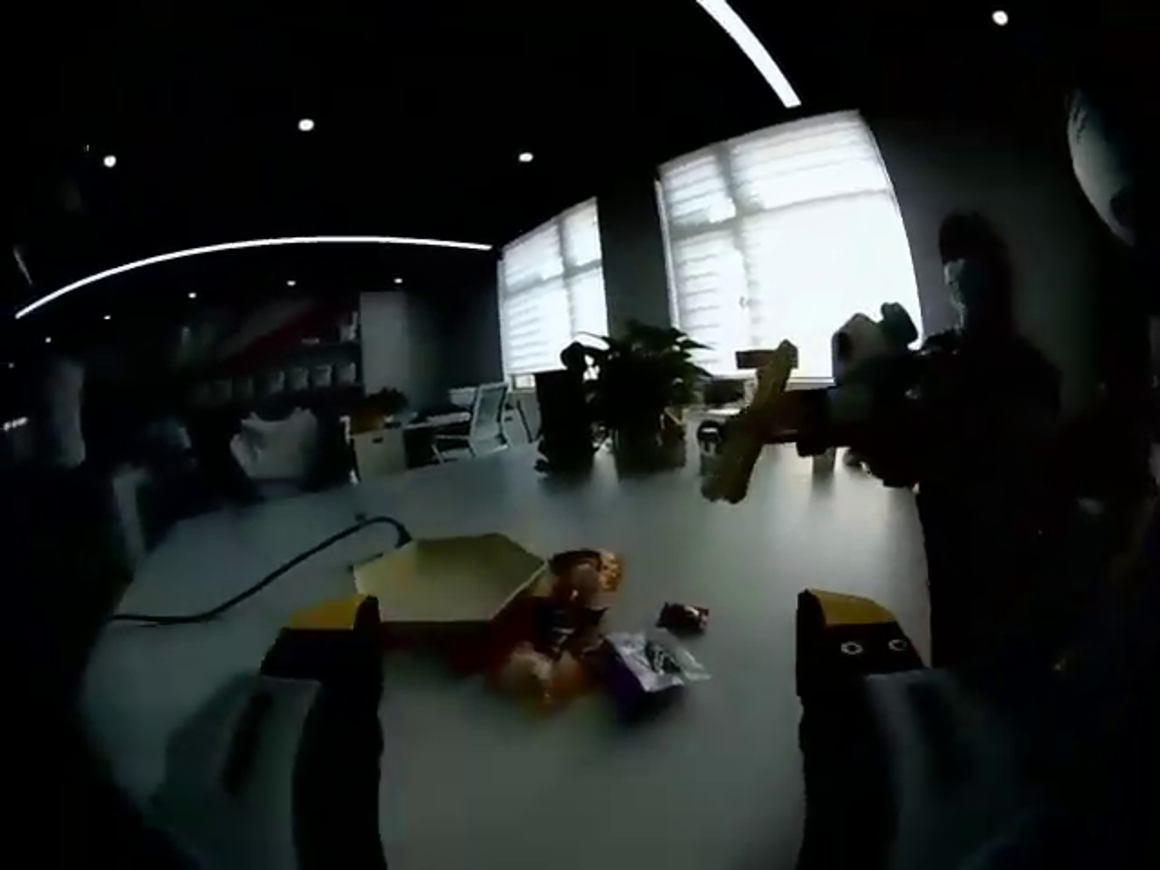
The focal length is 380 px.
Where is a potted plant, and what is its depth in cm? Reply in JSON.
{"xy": [642, 379], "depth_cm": 88.9}
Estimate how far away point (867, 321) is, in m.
0.243
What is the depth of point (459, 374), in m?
4.909
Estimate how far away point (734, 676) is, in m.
0.216
